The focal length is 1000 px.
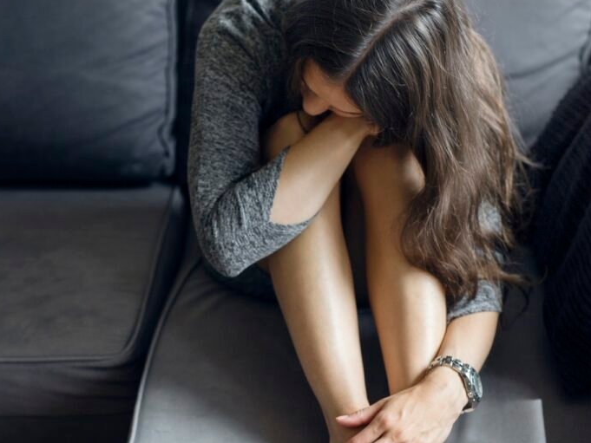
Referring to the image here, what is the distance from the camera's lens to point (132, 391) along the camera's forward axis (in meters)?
1.25

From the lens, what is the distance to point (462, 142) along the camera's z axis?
1218 millimetres

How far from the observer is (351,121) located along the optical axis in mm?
1225

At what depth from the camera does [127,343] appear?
1.26 meters

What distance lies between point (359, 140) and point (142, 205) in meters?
0.52

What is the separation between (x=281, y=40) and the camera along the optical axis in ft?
4.27

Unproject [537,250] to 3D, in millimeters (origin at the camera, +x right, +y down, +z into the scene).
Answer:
(330, 41, 1397)

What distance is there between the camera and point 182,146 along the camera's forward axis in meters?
1.68

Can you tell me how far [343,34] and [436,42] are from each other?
0.38 ft

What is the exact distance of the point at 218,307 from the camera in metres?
1.36

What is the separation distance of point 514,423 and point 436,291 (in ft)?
0.57

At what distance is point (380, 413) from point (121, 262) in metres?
0.52

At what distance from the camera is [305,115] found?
128cm

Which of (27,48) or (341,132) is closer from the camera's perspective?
(341,132)

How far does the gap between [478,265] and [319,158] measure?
234 millimetres

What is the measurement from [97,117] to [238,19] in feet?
1.31

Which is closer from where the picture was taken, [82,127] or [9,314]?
[9,314]

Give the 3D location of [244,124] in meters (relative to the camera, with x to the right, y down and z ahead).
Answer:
(-0.07, -0.12, 1.28)

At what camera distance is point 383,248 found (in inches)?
48.1

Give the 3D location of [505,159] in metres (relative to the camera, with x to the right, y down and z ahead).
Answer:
(0.28, -0.08, 1.36)

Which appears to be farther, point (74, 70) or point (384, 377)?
point (74, 70)
